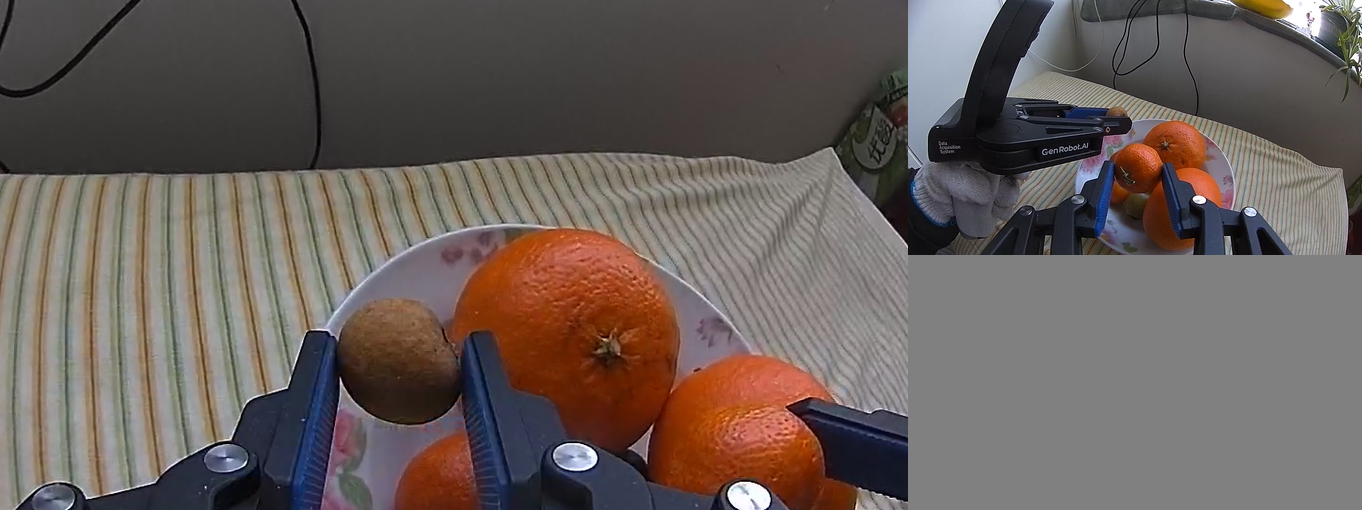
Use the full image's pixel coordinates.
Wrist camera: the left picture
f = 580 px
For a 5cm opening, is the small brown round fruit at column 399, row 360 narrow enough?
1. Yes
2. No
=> 1. Yes
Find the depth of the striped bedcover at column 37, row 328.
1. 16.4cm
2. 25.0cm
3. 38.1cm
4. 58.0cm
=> 1. 16.4cm
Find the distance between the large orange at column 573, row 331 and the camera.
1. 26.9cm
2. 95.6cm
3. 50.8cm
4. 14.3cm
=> 4. 14.3cm
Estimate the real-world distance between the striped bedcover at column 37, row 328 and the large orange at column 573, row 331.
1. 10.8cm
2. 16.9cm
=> 2. 16.9cm
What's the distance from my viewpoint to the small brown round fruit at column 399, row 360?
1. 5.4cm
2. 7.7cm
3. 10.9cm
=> 3. 10.9cm
